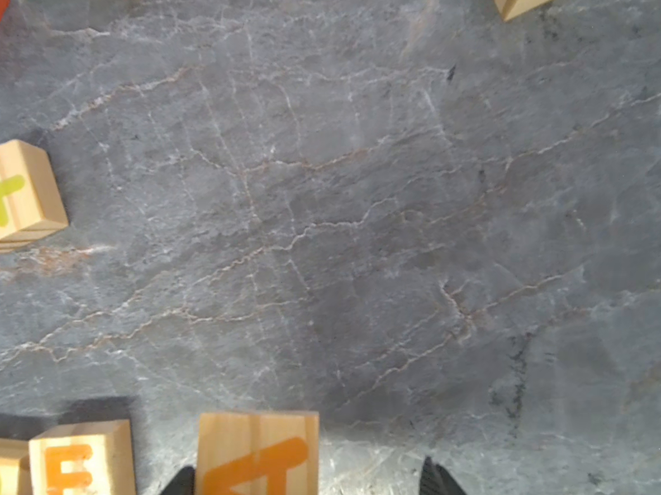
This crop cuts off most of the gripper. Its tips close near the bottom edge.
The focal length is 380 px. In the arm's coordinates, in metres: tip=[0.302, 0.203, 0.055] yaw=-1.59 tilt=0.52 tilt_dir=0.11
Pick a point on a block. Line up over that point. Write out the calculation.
Block: at (258, 450)
Spot straight below the gripper: (308, 491)
Error right in the image ≈ -0.010 m
Error up in the image ≈ 0.014 m
Image right, in the arm's axes = (cos(yaw), sin(yaw)) = (cos(-1.59), sin(-1.59)) = (-0.019, -1.000)
Image up, in the arm's axes = (-sin(yaw), cos(yaw)) = (1.000, -0.019)
Move = error right × image right + error up × image up = -0.010 × (-0.019, -1.000) + 0.014 × (1.000, -0.019) = (0.014, 0.010) m
New position = tip + move = (0.302, 0.203) + (0.014, 0.010) = (0.316, 0.213) m
Distance to move = √(0.014² + 0.010²) = 0.017 m
Lined up to begin with (within 0.02 m)? 0.017 < 0.02, so yes
